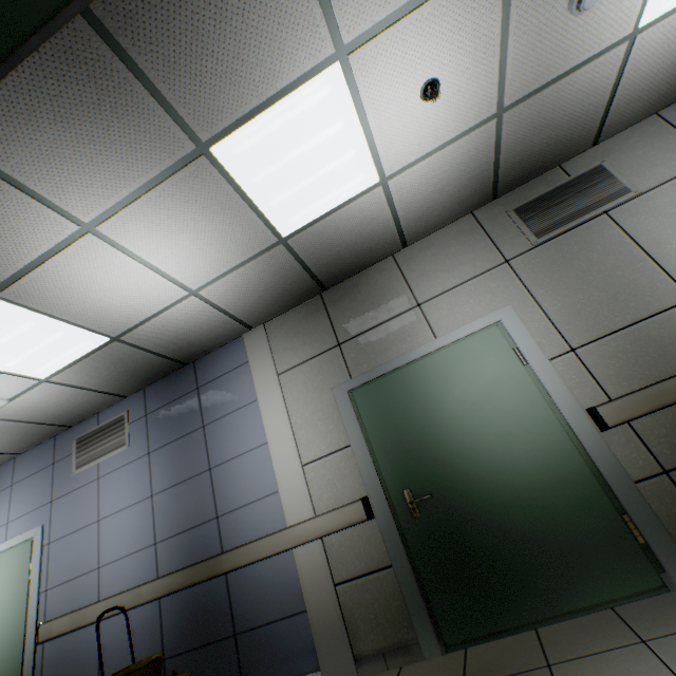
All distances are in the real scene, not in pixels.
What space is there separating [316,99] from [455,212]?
6.27 ft

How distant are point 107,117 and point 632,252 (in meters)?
3.94

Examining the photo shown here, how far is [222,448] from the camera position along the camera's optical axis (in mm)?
3691

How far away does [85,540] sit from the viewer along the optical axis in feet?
13.0

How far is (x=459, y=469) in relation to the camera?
2791mm

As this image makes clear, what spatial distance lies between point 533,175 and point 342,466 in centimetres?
341

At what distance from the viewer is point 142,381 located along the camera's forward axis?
4.25 m

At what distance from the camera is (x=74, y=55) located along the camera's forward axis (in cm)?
161

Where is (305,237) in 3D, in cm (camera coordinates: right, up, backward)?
(-29, 92, -308)

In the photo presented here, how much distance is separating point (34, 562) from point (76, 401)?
1979 mm

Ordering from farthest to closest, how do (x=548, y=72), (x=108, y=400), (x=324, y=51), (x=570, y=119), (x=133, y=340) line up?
(x=108, y=400), (x=133, y=340), (x=570, y=119), (x=548, y=72), (x=324, y=51)

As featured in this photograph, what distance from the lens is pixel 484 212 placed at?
3.50 meters

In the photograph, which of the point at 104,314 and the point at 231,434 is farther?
the point at 231,434

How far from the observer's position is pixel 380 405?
3.21 m

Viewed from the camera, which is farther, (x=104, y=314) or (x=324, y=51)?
(x=104, y=314)

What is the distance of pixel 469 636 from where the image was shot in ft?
7.93

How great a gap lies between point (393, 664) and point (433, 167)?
12.9ft

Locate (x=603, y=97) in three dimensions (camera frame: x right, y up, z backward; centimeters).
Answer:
(223, 201, -283)

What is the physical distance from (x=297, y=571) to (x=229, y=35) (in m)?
3.84

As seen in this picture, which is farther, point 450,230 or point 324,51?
point 450,230

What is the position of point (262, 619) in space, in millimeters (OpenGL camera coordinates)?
(-662, -2468, -2963)

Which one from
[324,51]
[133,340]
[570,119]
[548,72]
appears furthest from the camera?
[133,340]

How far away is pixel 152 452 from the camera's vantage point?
4.02m
